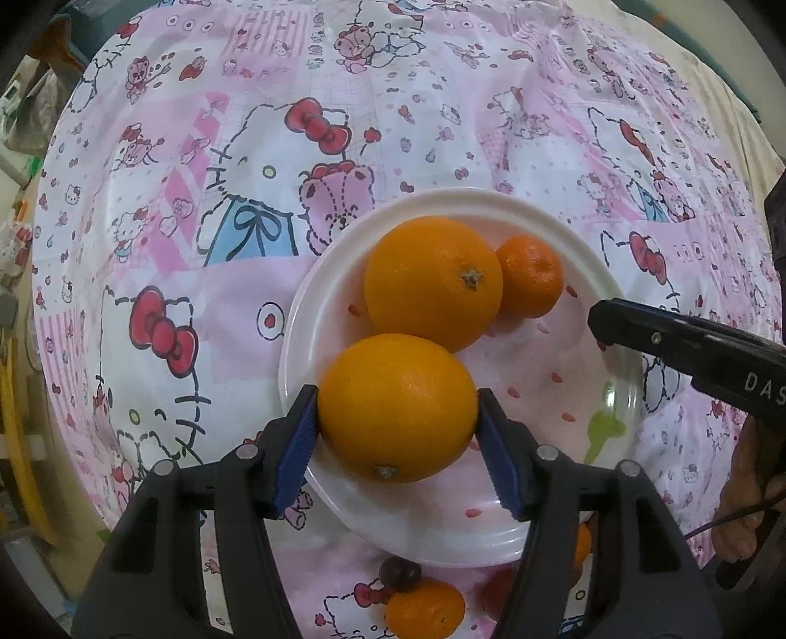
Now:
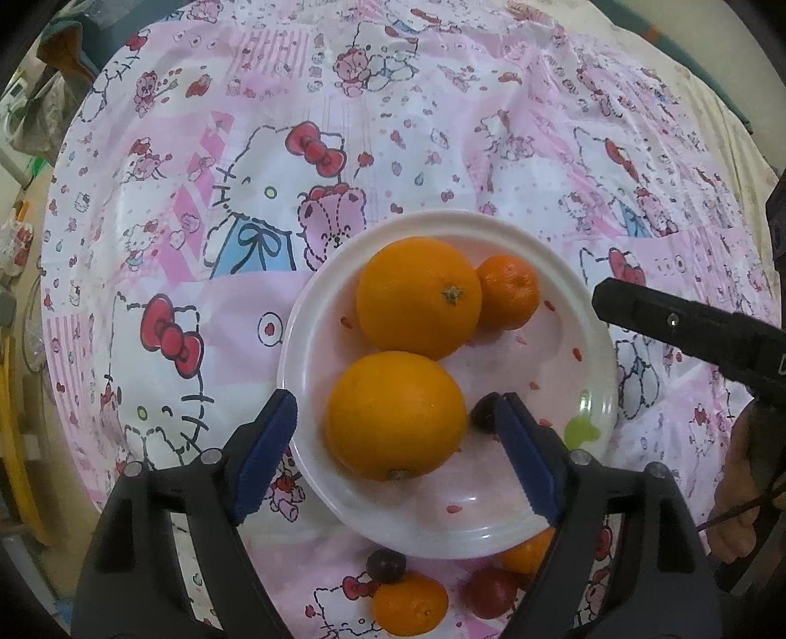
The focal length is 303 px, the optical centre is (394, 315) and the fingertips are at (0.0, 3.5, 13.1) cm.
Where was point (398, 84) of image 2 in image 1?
[404, 59]
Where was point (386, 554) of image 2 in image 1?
[400, 561]
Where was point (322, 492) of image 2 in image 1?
[328, 498]
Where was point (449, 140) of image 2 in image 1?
[461, 116]
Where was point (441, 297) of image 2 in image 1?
[460, 281]
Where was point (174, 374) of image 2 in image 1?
[166, 374]
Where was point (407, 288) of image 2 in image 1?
[421, 272]
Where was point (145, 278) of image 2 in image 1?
[134, 269]
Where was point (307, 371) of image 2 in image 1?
[312, 365]
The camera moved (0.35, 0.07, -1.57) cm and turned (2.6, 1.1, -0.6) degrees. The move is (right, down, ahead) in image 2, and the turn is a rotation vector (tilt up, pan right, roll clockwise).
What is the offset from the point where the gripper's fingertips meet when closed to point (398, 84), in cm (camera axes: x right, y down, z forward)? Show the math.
Same point in image 1: (404, 59)
Lens distortion: too large to triangulate
Estimated depth ≈ 21.2 cm
Right of the camera ≈ 0.3 cm
Down from the camera ≈ -20.6 cm
Offset = (right, down, depth) - fingertips = (0.3, -20.6, 21.2) - (0.0, 3.5, 13.1) = (0.3, -24.1, 8.1) cm
Between the fingers? no
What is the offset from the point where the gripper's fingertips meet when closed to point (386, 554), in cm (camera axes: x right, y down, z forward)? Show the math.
Same point in image 1: (400, 561)
Lens distortion: too large to triangulate
Estimated depth ≈ 12.5 cm
Right of the camera ≈ -0.4 cm
Down from the camera ≈ 12.7 cm
Offset = (right, down, depth) - fingertips = (-0.4, 12.7, 12.5) - (0.0, 3.5, 13.1) = (-0.4, 9.2, -0.6) cm
Between the fingers? no
